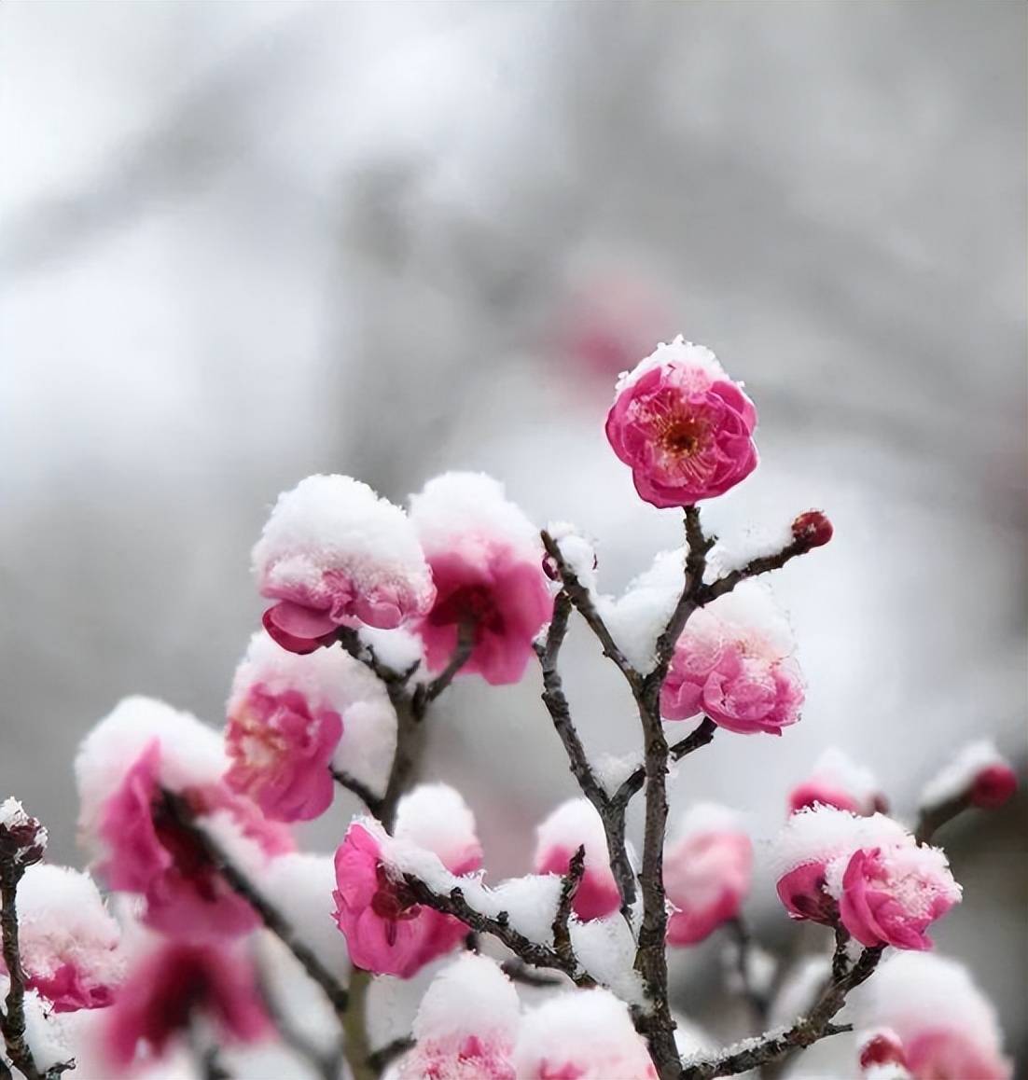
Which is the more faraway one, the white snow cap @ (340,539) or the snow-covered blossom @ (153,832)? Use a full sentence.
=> As for the white snow cap @ (340,539) and the snow-covered blossom @ (153,832), the farther away is the snow-covered blossom.
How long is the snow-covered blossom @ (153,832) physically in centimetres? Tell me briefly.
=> Taking its longest dimension, the snow-covered blossom @ (153,832) measures about 4.0cm.
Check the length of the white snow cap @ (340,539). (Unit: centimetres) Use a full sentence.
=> The maximum extent of the white snow cap @ (340,539) is roughly 2.2cm.
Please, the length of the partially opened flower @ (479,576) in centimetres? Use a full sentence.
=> The object referred to as the partially opened flower @ (479,576) is roughly 3.2cm long.
